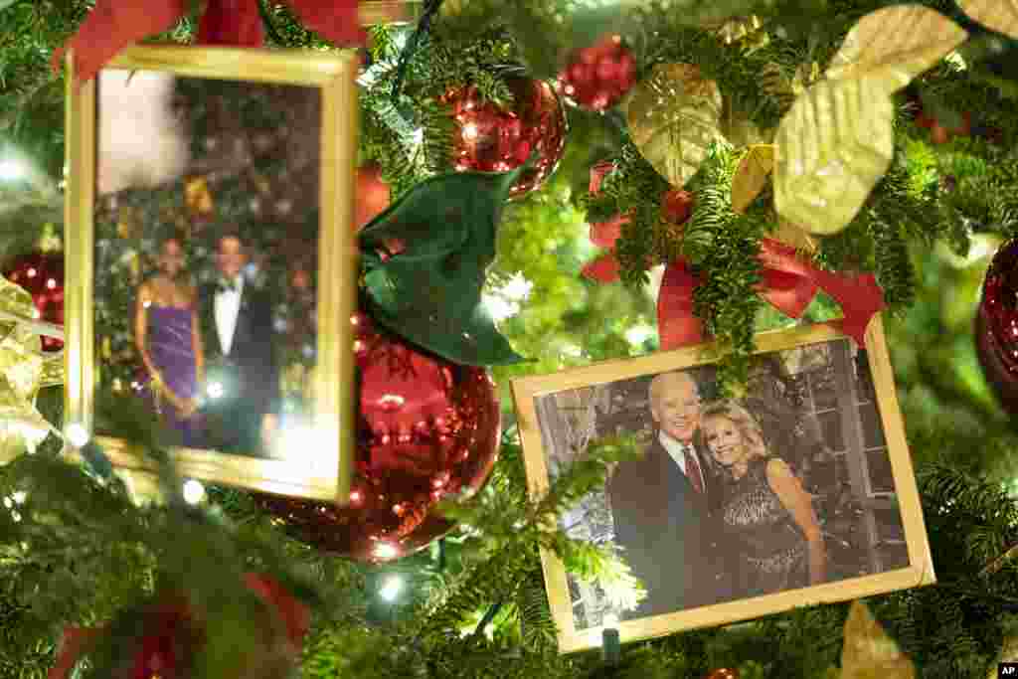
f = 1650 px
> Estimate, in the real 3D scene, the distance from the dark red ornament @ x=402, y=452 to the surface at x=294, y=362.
Best guess: 7.0 cm.
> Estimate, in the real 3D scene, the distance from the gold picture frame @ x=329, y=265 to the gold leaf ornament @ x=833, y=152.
Best guess: 20.7 cm.
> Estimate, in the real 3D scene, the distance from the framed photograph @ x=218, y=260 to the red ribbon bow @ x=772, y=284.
Best guess: 27.8 cm.
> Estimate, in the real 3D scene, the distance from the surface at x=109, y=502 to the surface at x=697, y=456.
Best guess: 28.5 cm.
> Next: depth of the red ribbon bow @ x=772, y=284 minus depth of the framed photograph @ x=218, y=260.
My estimate is 13.6 cm.
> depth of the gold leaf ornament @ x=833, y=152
Roughly 66.4 cm.
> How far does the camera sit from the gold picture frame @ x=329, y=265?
Maybe 63.7 cm.
